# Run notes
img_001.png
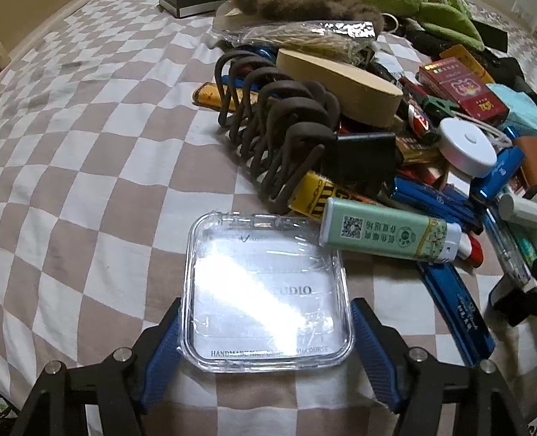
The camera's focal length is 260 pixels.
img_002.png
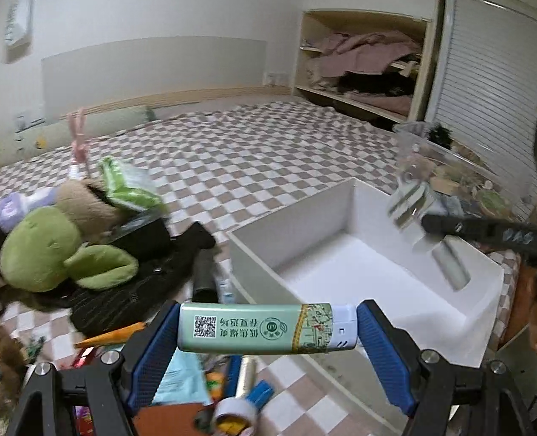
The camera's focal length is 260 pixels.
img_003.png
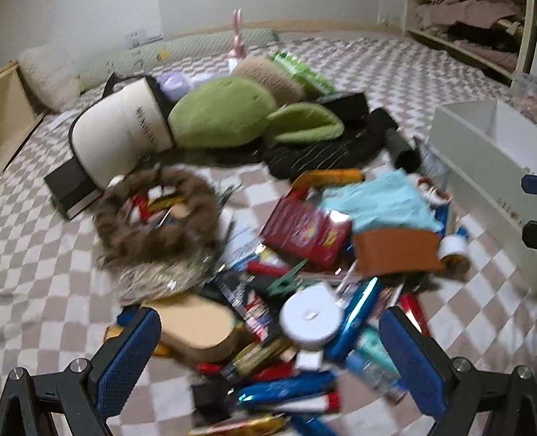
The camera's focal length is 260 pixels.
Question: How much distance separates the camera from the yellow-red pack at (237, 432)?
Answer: about 15.0 centimeters

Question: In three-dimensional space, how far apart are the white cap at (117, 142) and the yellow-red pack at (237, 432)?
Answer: about 39.9 centimeters

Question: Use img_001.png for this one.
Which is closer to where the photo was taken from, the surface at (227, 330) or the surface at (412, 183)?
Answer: the surface at (227, 330)

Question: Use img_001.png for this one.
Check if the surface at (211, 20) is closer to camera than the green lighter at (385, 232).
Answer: no

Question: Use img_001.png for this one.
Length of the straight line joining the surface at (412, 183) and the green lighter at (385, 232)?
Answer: about 3.9 centimeters

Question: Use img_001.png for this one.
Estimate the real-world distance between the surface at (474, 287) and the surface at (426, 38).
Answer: about 33.2 centimeters

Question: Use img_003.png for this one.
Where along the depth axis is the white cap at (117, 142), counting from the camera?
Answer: about 34.3 centimeters

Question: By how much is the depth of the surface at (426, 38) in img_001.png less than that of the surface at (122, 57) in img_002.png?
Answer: 61.4 centimeters

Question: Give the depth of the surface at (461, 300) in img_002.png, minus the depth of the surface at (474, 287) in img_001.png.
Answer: 20.9 centimeters

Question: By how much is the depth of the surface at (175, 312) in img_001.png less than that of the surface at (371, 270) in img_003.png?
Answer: 12.6 centimeters

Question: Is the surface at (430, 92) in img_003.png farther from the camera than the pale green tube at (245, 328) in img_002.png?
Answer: yes

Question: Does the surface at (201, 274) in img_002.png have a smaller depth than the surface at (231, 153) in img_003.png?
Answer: yes

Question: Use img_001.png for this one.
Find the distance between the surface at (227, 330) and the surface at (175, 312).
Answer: about 2.4 centimeters

